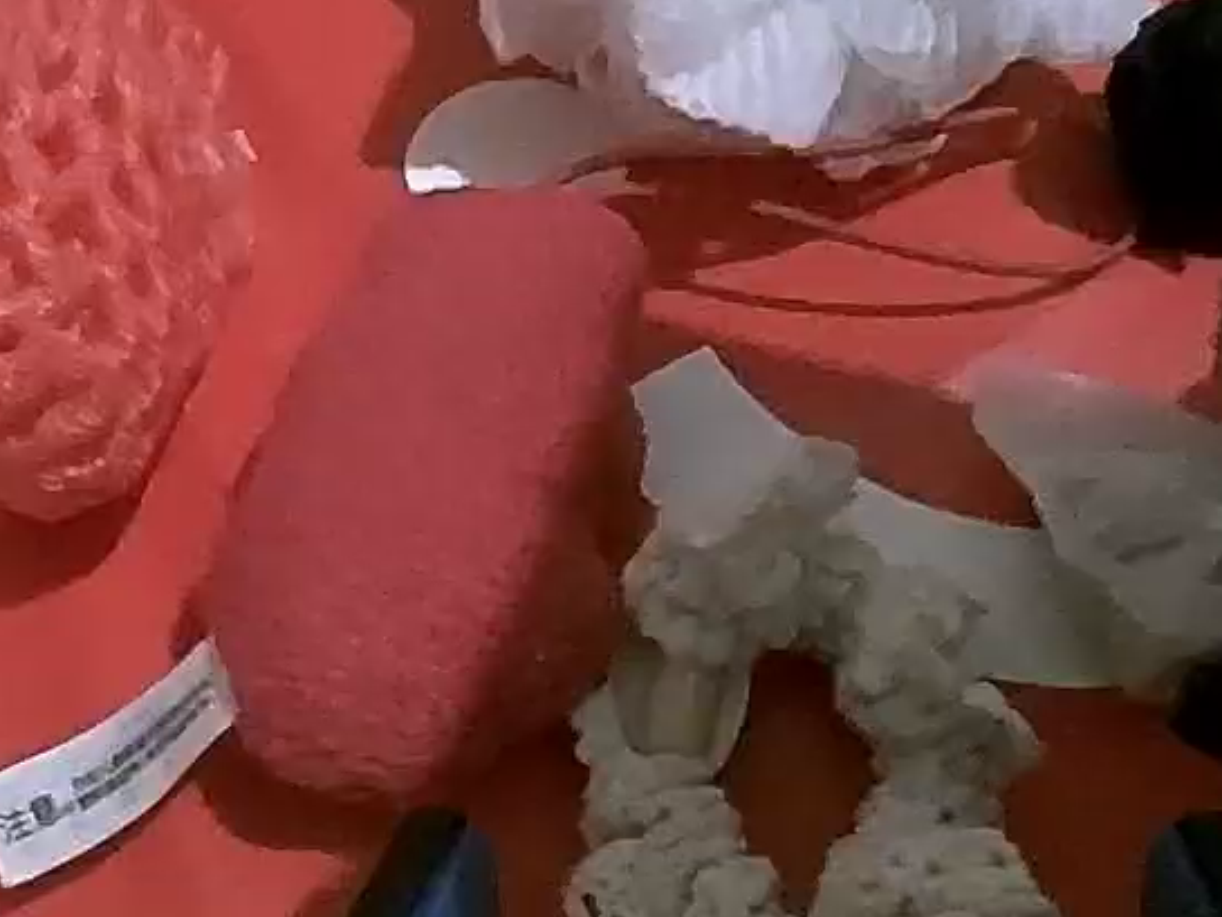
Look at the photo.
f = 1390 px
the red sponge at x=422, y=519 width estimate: 4 cm.
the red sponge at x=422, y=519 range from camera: 13 cm.
